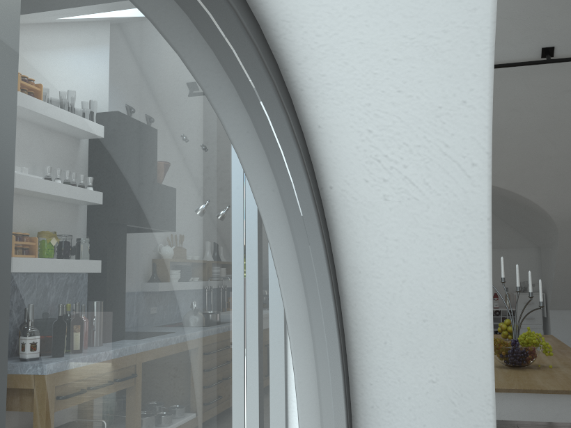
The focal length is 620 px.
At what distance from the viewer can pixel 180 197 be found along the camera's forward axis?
33358 mm

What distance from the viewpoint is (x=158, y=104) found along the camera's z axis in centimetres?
3325

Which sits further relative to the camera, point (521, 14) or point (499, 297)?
point (499, 297)

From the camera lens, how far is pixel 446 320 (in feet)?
3.46

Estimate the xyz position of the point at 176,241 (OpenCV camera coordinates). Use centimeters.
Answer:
(-582, 149, 3331)

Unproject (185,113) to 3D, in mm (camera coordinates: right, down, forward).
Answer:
(-5214, -5245, 32449)

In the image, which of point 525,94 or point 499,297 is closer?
point 525,94

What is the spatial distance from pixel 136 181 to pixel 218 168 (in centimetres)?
505

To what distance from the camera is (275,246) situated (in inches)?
576

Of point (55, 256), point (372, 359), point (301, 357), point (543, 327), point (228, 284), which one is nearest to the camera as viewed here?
point (372, 359)

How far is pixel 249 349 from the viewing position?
49.5 ft

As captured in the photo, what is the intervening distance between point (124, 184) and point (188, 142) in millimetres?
4246

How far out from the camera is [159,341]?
1263 inches

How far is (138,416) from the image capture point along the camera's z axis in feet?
102

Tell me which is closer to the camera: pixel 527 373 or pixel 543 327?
pixel 527 373

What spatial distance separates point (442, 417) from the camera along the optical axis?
1.11m

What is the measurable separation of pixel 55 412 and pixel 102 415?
7.90 ft

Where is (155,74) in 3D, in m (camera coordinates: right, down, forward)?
(-6.85, -7.36, 32.84)

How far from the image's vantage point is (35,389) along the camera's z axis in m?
32.1

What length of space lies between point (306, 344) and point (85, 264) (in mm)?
23259

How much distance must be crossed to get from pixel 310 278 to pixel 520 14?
27.9 feet

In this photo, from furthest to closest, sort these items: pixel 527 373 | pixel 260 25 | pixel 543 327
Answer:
pixel 543 327 → pixel 527 373 → pixel 260 25

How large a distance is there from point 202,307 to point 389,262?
3178 centimetres
